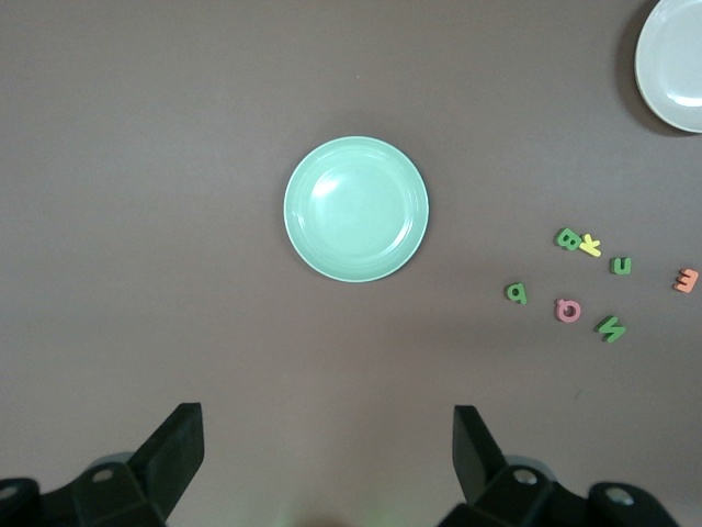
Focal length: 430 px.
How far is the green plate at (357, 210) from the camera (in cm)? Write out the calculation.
Real size ≈ 20.1 cm
Edge pixels: (356, 136), (356, 282)
Size in the image = 282 − 136 = 146 px
Distance from the camera = focal length × real size / size in the image = 430 × 20.1 / 146 = 59.2 cm
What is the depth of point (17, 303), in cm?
64.4
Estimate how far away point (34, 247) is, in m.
0.631
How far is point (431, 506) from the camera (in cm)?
68.1
